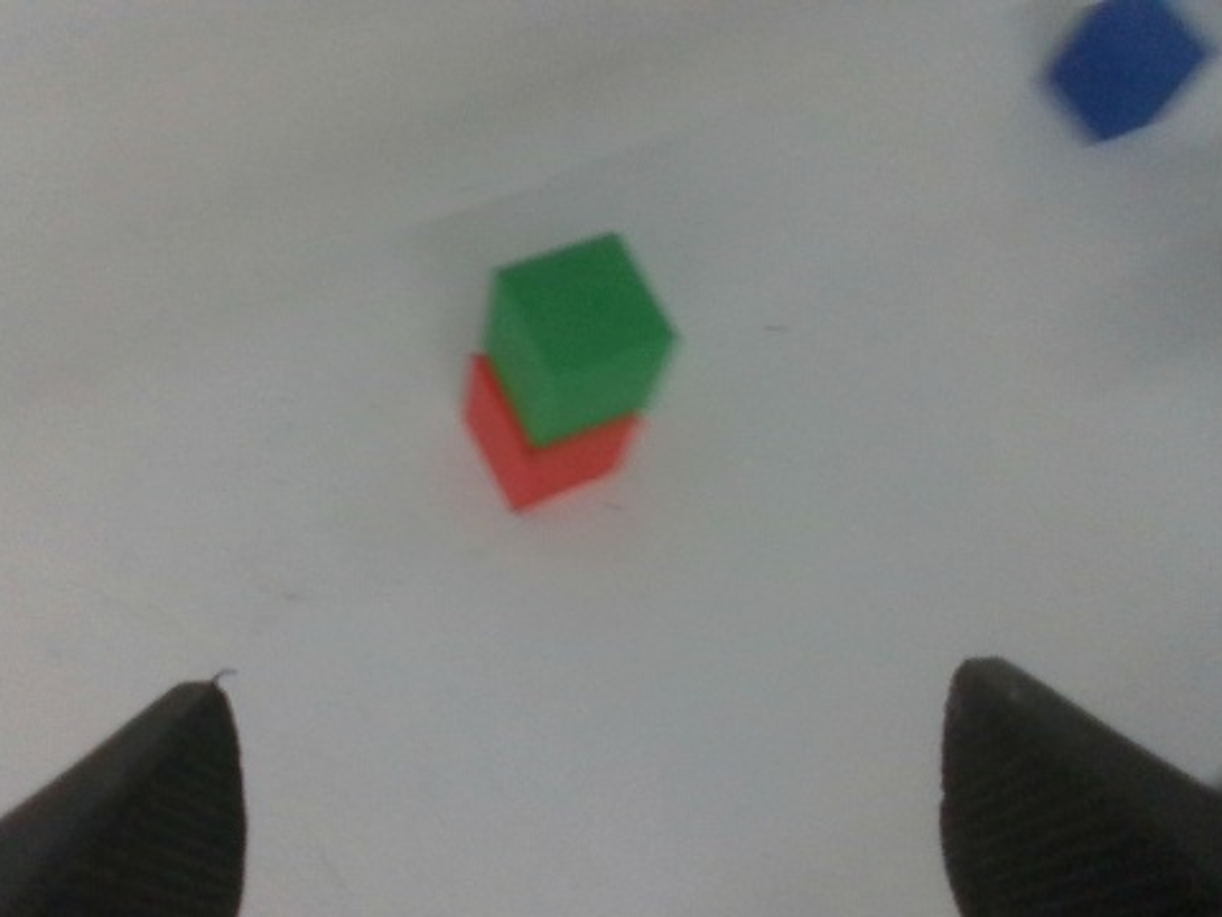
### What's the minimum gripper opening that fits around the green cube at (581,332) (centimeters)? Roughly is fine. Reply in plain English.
roughly 6 cm

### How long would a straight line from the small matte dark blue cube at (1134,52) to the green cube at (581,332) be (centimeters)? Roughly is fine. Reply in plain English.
Approximately 37 cm.

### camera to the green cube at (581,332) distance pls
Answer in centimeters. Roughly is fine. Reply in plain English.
About 39 cm.

